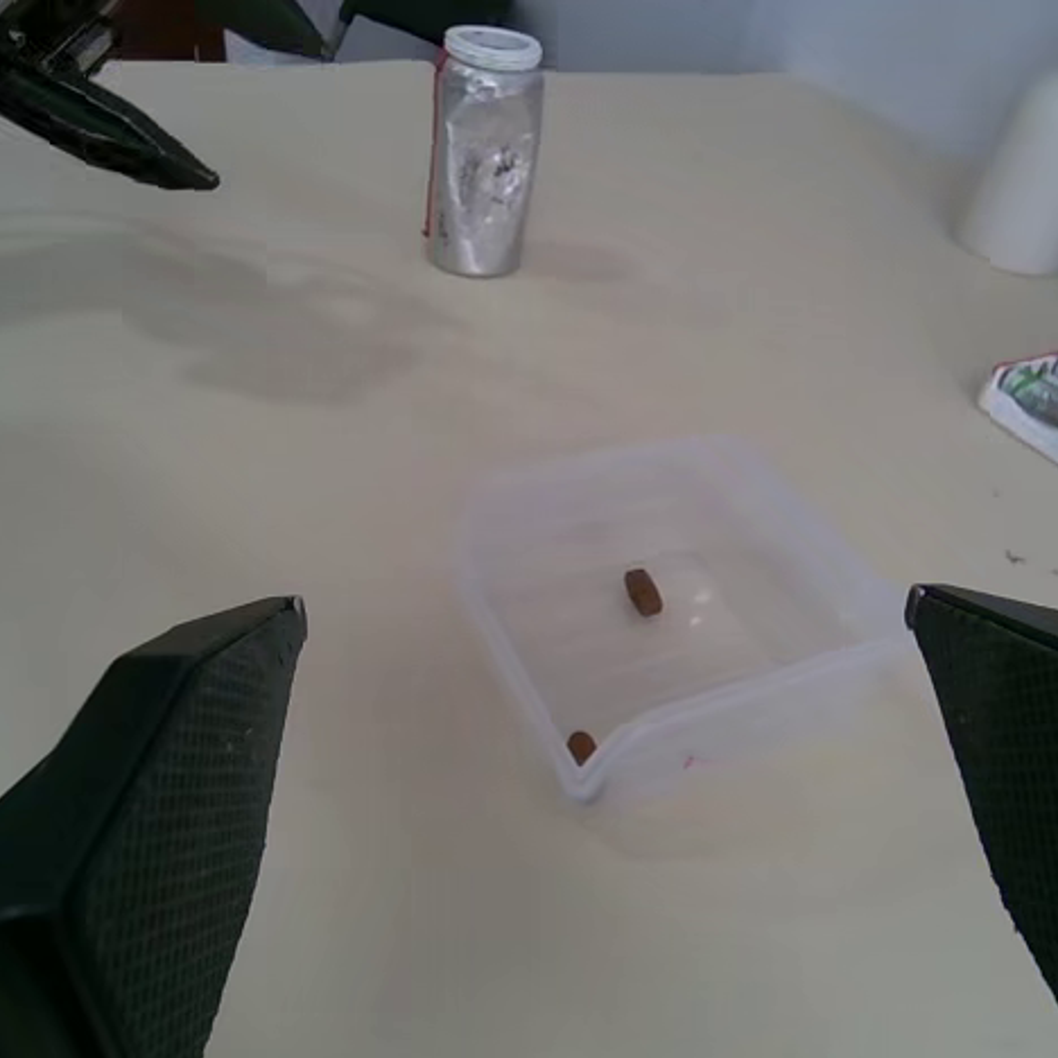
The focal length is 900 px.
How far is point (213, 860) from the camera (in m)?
0.074
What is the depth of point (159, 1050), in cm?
6.4
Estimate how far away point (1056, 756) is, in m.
0.075
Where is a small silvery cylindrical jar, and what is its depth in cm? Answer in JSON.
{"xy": [489, 77], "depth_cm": 42.0}
